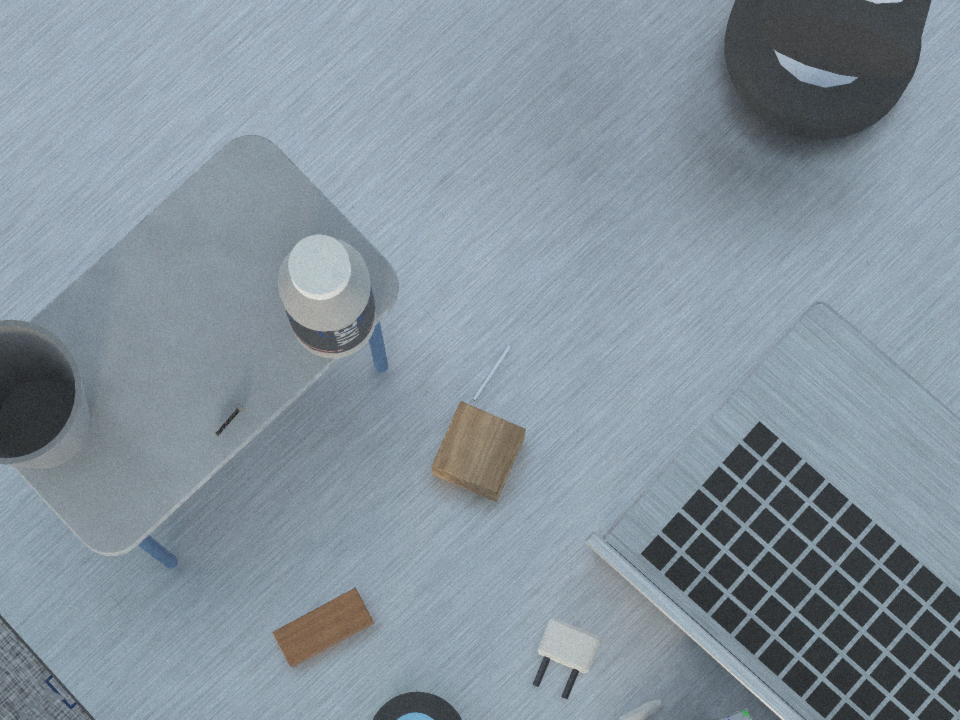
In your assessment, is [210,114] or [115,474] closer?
[115,474]

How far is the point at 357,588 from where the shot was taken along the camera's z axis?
1.494 meters

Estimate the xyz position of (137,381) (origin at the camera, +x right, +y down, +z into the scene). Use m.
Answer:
(-0.184, 0.012, 1.303)

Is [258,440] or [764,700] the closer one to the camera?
[764,700]

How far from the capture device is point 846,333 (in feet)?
4.959

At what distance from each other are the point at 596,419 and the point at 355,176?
0.714ft

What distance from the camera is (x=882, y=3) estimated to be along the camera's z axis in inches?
53.28

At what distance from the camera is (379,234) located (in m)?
1.534

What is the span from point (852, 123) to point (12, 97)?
0.533m

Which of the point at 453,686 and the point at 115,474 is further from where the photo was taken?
the point at 453,686

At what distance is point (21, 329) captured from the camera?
121.3 centimetres

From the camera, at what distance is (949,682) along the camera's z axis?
4.830 ft

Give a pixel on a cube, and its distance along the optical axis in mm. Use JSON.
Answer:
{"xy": [478, 451], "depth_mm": 1466}

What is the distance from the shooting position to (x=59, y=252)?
153.1 centimetres

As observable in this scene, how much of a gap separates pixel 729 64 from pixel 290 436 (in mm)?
364

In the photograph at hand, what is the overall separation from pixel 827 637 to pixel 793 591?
0.113ft

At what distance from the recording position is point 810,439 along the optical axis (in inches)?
59.03

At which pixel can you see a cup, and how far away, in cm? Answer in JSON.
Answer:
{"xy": [39, 398], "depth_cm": 129.7}

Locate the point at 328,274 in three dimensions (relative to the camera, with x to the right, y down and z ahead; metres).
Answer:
(-0.074, -0.042, 1.181)
